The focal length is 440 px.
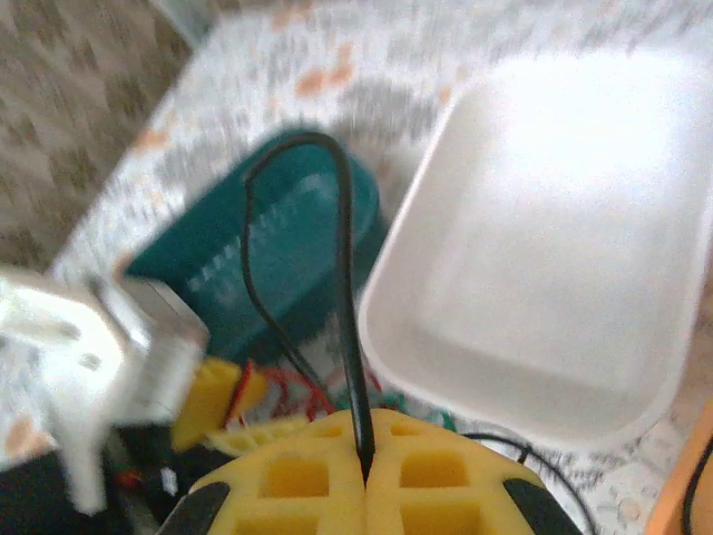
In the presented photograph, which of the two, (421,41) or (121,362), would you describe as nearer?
(121,362)

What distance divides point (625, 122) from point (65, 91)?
698mm

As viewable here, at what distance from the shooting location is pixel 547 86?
0.310 m

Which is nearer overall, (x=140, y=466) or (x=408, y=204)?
(x=140, y=466)

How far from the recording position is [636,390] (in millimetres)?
238

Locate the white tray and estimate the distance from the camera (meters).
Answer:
(558, 256), 0.293 meters

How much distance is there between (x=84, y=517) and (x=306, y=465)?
13.7cm

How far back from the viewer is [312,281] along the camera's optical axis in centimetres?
29.1

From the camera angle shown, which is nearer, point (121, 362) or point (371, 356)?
point (121, 362)

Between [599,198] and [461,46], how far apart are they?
0.228 m

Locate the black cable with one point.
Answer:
(345, 278)

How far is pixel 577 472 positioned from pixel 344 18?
54.3cm

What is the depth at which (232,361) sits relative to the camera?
0.974ft

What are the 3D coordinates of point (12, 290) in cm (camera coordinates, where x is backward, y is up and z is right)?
(-14.5, -0.8, -11.7)

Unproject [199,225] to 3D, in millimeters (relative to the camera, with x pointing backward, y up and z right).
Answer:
(-403, 38, -148)

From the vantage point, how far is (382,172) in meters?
0.398

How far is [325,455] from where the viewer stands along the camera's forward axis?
0.235ft

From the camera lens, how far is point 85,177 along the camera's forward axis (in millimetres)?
656

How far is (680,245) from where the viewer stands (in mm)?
242
